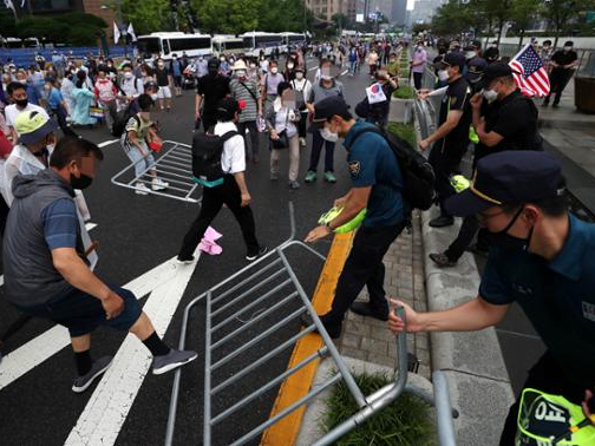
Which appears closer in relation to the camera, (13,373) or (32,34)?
(13,373)

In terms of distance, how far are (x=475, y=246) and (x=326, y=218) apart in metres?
2.60

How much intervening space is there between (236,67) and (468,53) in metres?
21.1

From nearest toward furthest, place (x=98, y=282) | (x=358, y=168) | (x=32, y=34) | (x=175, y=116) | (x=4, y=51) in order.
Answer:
(x=98, y=282) → (x=358, y=168) → (x=175, y=116) → (x=4, y=51) → (x=32, y=34)

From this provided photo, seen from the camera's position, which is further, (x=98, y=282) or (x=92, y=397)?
(x=92, y=397)

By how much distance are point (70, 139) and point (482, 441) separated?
338cm

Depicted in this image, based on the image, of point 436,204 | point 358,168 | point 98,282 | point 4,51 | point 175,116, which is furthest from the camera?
point 4,51

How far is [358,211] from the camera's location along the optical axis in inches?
120

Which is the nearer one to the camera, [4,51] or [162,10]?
[4,51]

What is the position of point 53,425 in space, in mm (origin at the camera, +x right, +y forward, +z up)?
(-1832, 2731, -1519)

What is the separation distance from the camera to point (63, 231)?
2.17m

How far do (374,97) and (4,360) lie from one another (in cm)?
662

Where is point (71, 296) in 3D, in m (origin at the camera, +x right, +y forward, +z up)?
(-1.58, 2.55, -0.52)

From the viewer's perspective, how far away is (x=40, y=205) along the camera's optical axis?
220 centimetres

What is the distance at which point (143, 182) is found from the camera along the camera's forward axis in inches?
278

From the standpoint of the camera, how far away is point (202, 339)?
11.6 feet

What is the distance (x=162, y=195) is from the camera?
6736 millimetres

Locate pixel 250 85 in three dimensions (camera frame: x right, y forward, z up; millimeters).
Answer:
(-971, 7703, 2840)

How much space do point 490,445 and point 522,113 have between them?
3010 mm

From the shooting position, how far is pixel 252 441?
8.62 ft

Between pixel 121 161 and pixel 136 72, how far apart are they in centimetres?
821

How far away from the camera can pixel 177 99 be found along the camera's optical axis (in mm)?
18017

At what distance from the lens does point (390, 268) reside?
15.2ft
